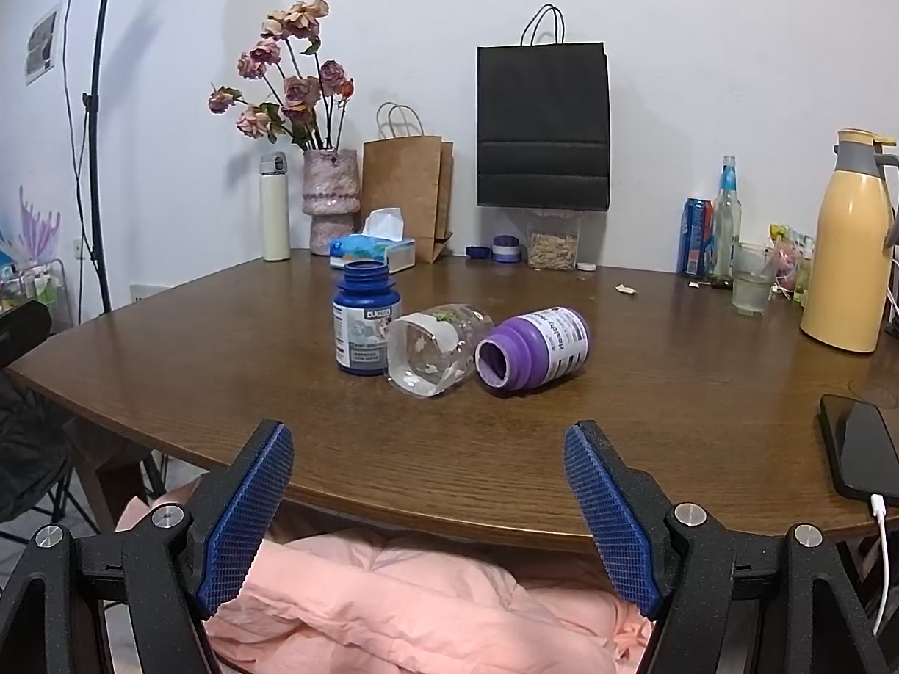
**Question:** What's the purple-capped bottle at column 531, row 349's width?
**Answer:** 61mm

**Question:** farther from camera: the tissue box or the purple-capped bottle at column 531, row 349?
**Answer:** The tissue box

**Question:** Estimate the real-world distance between the tissue box at column 352, row 247 and the blue-capped bottle at column 727, row 210.
**Answer:** 764mm

